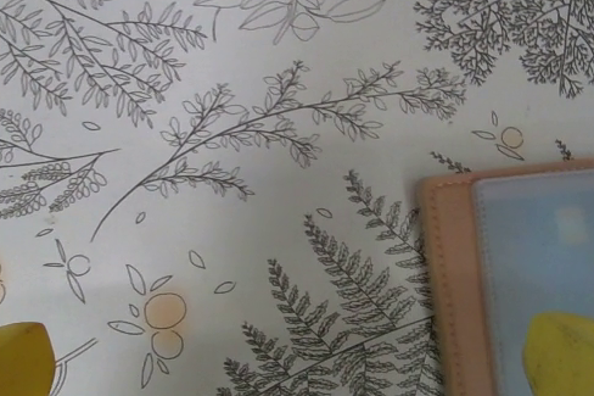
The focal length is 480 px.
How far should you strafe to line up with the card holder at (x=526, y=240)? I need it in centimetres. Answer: 7.7 centimetres to the right.
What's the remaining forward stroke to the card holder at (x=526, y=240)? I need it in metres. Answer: Approx. 0.056 metres.
